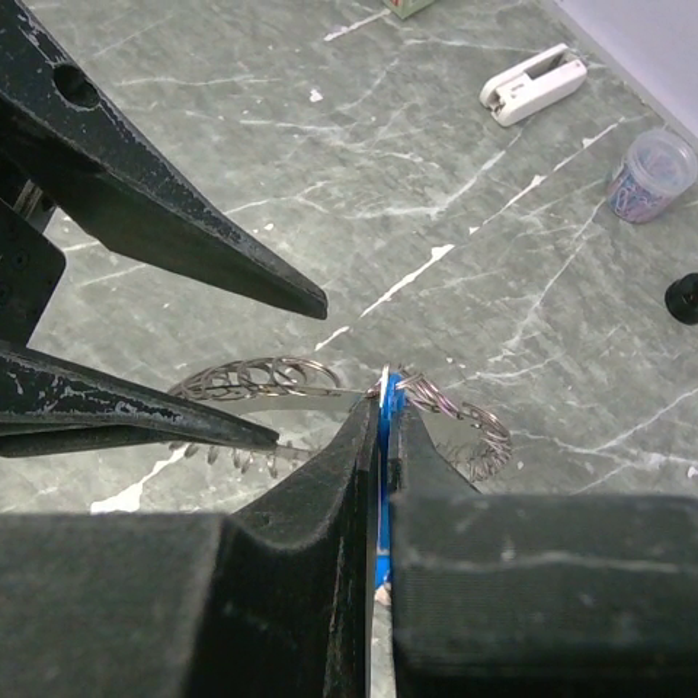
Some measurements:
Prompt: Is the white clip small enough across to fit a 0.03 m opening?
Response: No

